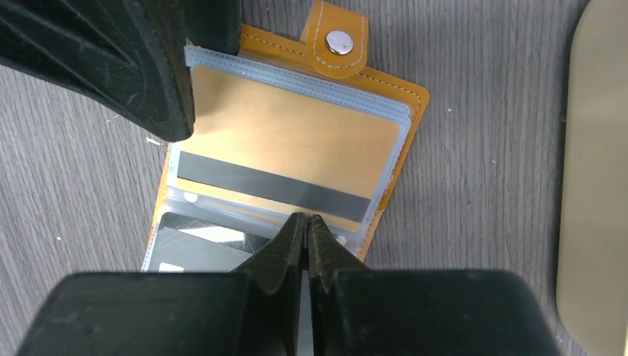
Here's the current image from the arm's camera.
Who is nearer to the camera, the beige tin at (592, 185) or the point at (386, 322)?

Closer: the point at (386, 322)

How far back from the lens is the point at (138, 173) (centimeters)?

Close to 15.0 centimeters.

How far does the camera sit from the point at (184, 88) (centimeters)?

Roughly 8.9 centimeters.

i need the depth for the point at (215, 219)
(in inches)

Around 5.7 inches.

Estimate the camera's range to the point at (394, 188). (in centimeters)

I'd say 15.1 centimeters.

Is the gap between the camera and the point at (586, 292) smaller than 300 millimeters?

Yep.

